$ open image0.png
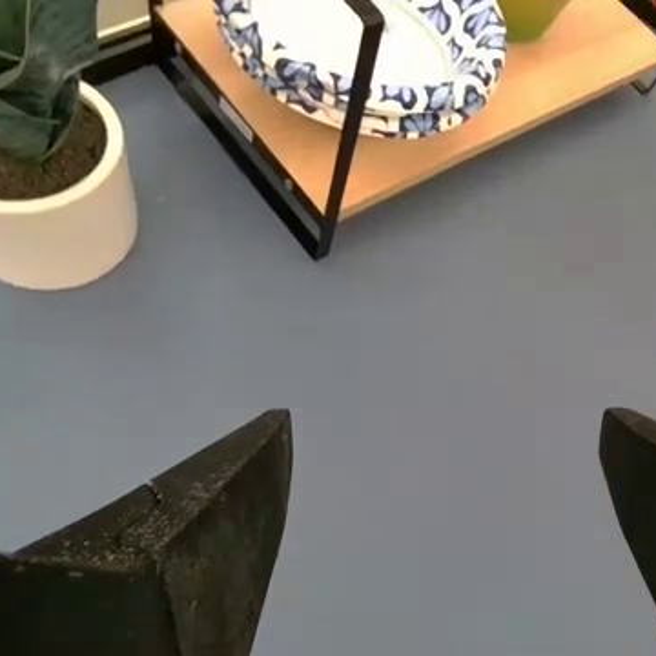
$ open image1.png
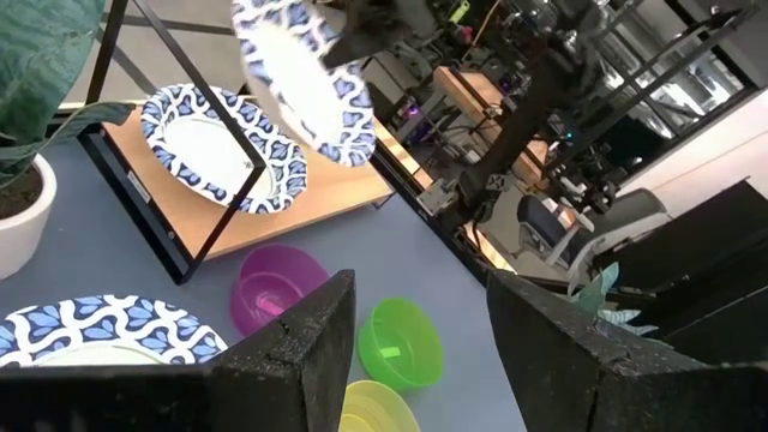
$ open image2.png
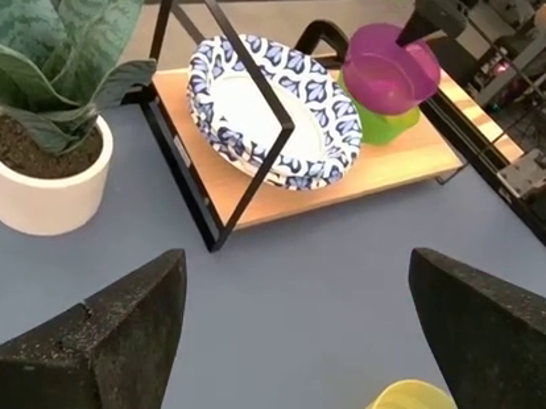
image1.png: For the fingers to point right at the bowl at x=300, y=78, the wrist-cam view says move up.
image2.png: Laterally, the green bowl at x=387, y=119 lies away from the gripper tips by 14.2 centimeters to the right.
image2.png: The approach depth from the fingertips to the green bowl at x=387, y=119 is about 42.4 centimeters.
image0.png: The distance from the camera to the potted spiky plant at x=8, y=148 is 27.5 centimeters.
